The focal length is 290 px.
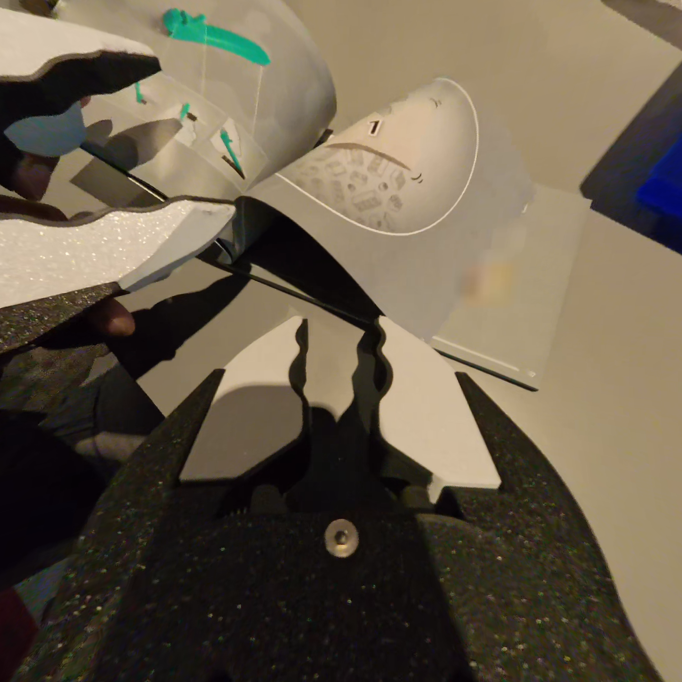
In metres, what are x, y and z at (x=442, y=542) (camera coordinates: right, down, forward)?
(0.018, 0.035, 0.049)

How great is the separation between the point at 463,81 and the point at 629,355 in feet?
0.74

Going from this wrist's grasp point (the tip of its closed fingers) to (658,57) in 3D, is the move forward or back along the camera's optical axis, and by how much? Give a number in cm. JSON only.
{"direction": "forward", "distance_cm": 6.8}

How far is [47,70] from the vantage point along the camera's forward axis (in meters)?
0.09

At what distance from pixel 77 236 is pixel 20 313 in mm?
30

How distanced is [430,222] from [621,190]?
0.483ft

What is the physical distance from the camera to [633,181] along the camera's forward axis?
0.18 m

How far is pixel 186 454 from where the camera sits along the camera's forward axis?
6.7 centimetres

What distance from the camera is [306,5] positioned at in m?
0.27

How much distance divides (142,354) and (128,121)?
0.12m

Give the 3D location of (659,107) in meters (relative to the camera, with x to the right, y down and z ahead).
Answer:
(0.220, -0.161, 0.198)

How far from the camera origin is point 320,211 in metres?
0.12

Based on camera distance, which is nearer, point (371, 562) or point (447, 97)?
point (371, 562)

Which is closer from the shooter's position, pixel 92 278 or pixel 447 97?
pixel 92 278

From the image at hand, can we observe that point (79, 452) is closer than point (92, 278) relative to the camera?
No

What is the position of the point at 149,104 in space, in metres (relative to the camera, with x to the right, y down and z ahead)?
(-0.088, -0.109, 0.132)

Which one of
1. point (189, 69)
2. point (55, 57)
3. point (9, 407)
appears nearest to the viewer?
point (55, 57)

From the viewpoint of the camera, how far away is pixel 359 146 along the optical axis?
0.13 meters

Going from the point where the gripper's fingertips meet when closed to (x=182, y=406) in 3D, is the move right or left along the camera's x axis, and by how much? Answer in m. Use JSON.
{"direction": "left", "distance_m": 0.044}

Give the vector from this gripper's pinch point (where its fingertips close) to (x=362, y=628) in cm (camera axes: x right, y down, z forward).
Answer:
(0.3, 5.0, -10.4)

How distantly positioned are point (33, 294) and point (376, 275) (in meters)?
0.12

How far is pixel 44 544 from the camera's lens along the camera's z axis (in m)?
0.21

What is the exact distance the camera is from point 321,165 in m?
0.13

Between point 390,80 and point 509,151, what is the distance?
0.13 meters

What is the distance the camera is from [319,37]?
249mm

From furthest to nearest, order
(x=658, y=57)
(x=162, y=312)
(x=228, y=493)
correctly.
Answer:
1. (x=658, y=57)
2. (x=162, y=312)
3. (x=228, y=493)

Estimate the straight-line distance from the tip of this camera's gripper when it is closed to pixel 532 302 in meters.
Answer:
0.11
